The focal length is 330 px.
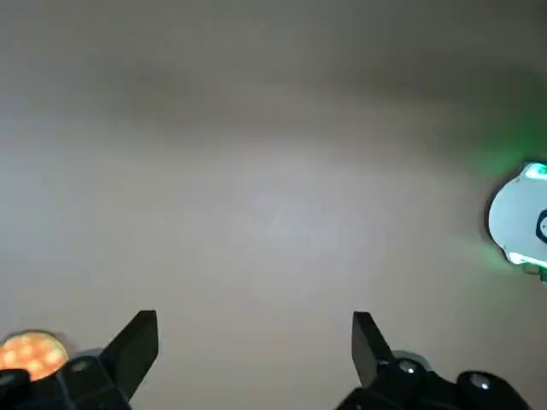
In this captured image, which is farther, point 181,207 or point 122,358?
point 181,207

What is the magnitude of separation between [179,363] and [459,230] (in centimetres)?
54.7

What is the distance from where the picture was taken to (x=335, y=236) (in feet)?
1.849

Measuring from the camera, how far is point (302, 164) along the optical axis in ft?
1.748

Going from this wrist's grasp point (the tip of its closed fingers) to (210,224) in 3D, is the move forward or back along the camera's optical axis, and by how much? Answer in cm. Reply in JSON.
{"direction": "forward", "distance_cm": 36.9}

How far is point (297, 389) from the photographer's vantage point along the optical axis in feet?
1.983

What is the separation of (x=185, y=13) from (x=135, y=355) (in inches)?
19.21

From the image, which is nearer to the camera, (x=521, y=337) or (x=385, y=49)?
(x=385, y=49)

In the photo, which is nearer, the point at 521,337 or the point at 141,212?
the point at 141,212

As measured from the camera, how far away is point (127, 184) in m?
0.495

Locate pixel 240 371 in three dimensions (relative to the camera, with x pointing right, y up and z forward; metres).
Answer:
(-0.060, -0.284, 0.579)

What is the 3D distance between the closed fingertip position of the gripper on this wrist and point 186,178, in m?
0.386

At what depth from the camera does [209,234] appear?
0.528 m

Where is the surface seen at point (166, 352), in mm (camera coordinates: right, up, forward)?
(-182, -239, 551)

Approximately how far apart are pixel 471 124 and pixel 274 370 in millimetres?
552

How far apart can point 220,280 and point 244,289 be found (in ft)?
0.138

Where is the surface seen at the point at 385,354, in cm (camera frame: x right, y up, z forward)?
(3.6, -4.6, 10.6)

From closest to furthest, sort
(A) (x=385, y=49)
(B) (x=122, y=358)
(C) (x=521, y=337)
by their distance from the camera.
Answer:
(B) (x=122, y=358)
(A) (x=385, y=49)
(C) (x=521, y=337)

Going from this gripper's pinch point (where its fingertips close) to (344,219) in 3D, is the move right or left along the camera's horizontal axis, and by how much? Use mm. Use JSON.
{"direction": "right", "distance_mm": 126}

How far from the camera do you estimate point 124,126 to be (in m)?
0.480

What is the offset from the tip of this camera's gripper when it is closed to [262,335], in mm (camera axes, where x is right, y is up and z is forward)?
(-13, -167, 418)

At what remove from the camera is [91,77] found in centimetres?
46.2

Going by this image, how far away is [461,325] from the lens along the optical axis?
2.098ft

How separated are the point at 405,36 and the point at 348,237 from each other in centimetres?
33.8

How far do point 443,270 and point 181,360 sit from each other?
19.44 inches

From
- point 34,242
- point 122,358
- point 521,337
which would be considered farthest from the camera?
point 521,337

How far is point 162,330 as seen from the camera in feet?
1.781
